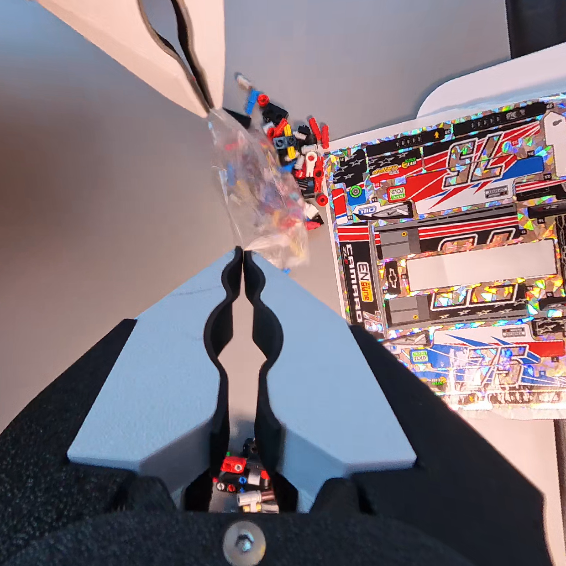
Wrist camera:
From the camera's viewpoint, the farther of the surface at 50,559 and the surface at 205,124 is the surface at 205,124.
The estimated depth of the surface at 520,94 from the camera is 9.8 inches.
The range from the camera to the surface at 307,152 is 10.2 inches.
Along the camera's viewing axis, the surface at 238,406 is 11.3 inches out.
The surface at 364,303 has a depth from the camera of 10.7 inches.
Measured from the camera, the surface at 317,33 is 10.3 inches away.
